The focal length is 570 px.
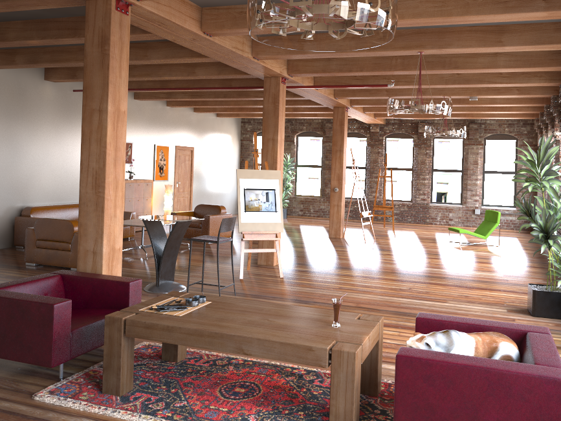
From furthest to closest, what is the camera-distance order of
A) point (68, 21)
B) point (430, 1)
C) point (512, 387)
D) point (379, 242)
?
point (379, 242), point (68, 21), point (430, 1), point (512, 387)

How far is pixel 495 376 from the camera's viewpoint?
304cm

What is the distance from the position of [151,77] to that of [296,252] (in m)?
4.22

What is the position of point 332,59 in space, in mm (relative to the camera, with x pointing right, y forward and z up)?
(814, 8865, 2363)

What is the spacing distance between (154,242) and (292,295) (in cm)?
186

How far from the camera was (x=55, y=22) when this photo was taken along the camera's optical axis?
7.08m

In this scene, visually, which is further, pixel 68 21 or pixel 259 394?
pixel 68 21

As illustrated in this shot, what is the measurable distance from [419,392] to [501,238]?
1275 centimetres

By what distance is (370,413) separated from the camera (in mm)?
3840

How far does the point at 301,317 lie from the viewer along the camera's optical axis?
4105mm

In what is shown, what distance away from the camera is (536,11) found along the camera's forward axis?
5191 mm

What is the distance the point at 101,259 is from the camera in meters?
5.23

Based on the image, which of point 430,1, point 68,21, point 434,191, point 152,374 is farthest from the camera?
point 434,191

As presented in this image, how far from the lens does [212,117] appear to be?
17.5 meters

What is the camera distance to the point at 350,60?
345 inches

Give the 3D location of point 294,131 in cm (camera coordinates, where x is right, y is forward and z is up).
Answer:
(47, 1881, 262)

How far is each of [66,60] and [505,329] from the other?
7.62m

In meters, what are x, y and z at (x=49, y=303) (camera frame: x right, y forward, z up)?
(-1.62, 4.07, -0.65)

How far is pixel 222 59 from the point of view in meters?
7.88

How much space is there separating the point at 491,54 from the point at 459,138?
11.5 feet

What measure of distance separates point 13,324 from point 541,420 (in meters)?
3.45

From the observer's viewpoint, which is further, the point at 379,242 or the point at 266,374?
the point at 379,242

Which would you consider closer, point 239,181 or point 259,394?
point 259,394
